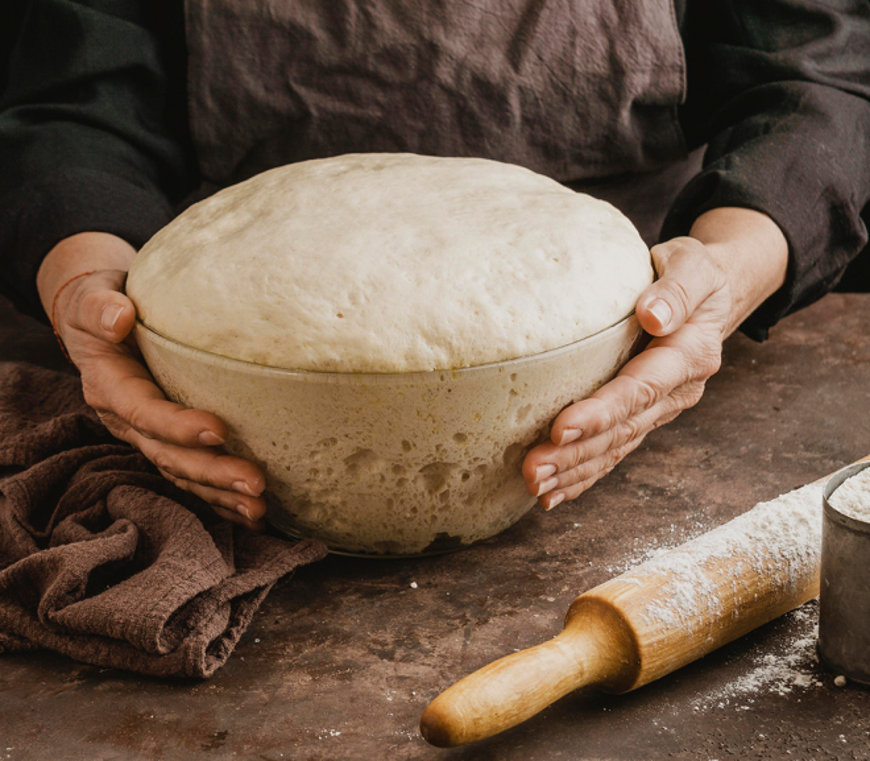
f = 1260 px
how wide would u say the wooden rolling pin is
I need it in centimeters. Answer in a sentence.
Width-wise, the wooden rolling pin comes in at 4.7 centimetres.
Work out how far the glass bowl at (x=392, y=437) is from the risen dough at (x=392, y=265). I need it in centimeters. Answer in a sentence.
The real-world distance between the glass bowl at (x=392, y=437) and the risen dough at (x=392, y=265) is approximately 8.0 centimetres.
If I'm looking through this camera, how far away is the risen dough, in centimeters? Answer in a sentence.
Looking through the camera, the risen dough is about 58.7 centimetres away.
